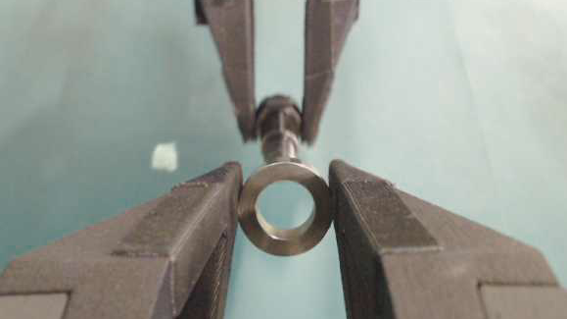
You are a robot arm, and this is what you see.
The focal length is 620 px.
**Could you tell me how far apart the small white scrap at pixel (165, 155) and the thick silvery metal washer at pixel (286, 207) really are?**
Roughly 67 millimetres

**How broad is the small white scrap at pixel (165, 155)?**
Roughly 13 millimetres

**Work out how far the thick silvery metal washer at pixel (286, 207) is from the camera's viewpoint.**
Roughly 316 millimetres

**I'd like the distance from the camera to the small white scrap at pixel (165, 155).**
Roughly 318 millimetres

